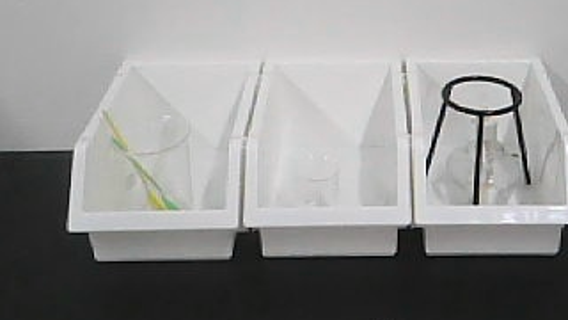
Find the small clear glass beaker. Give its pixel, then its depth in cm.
(311, 192), 92.8 cm
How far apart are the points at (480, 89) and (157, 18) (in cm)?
36.9
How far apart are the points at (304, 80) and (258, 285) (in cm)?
25.4
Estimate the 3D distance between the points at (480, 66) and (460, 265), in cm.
24.3
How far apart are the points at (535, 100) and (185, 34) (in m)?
0.40
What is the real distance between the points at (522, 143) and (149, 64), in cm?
42.8
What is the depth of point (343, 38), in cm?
98.5
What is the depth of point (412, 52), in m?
0.99
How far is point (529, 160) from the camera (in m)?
0.96
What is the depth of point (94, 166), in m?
0.83
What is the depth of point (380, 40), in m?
0.98
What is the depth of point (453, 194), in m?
0.94
